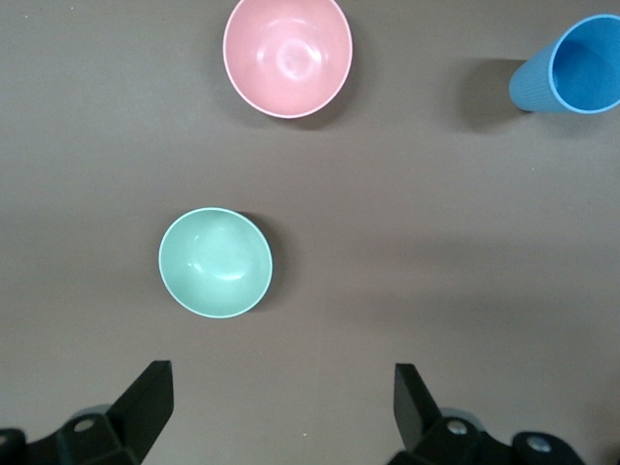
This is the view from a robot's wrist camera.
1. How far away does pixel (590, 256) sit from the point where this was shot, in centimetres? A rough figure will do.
It's about 48 centimetres away.
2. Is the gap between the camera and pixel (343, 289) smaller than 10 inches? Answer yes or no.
No
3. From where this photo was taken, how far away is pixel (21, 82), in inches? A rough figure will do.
Around 18 inches.
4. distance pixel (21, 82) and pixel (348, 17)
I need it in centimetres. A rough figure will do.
Roughly 41 centimetres.
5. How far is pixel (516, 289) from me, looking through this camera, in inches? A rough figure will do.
Close to 19 inches.
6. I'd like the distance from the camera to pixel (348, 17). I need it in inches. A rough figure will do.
Approximately 17 inches.
